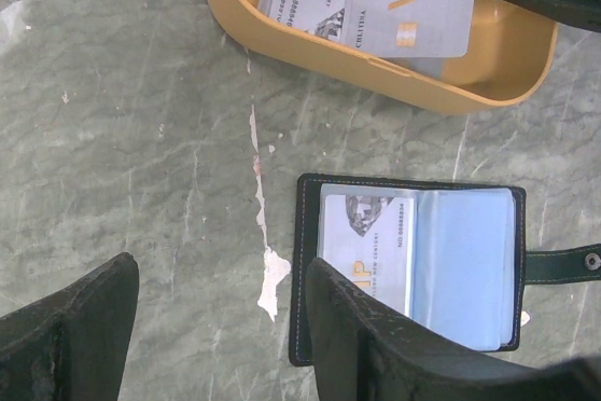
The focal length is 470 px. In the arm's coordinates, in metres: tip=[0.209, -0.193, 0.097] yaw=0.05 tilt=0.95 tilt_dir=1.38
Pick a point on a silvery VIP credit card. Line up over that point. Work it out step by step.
Silvery VIP credit card: pixel (366, 230)
Going straight down, the gripper lands at: (171, 249)
Gap right in the image ≈ 0.105 m
Gap up in the image ≈ 0.011 m
Image right, in the arm's axes = (cos(yaw), sin(yaw)) = (cos(0.05), sin(0.05)) = (0.999, 0.050)
Image up, in the arm's axes = (-sin(yaw), cos(yaw)) = (-0.050, 0.999)
Move = gap right · image right + gap up · image up = 0.105 · (0.999, 0.050) + 0.011 · (-0.050, 0.999) = (0.104, 0.016) m
Goal = tip + move = (0.209, -0.193) + (0.104, 0.016) = (0.313, -0.177) m
Length of the move = √(0.104² + 0.016²) = 0.105 m
Already lined up (within 0.02 m)? 0.105 ≥ 0.02, so no
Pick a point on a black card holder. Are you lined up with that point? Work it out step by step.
Black card holder: pixel (582, 264)
Going straight down, the gripper lands at: (171, 249)
Gap right in the image ≈ 0.276 m
Gap up in the image ≈ -0.013 m
Image right, in the arm's axes = (cos(yaw), sin(yaw)) = (cos(0.05), sin(0.05)) = (0.999, 0.050)
Image up, in the arm's axes = (-sin(yaw), cos(yaw)) = (-0.050, 0.999)
Move = gap right · image right + gap up · image up = 0.276 · (0.999, 0.050) + (-0.013) · (-0.050, 0.999) = (0.276, 0.001) m
Goal = tip + move = (0.209, -0.193) + (0.276, 0.001) = (0.485, -0.192) m
Length of the move = √(0.276² + 0.001²) = 0.276 m
Lined up (within 0.02 m)? 0.276 ≥ 0.02, so no
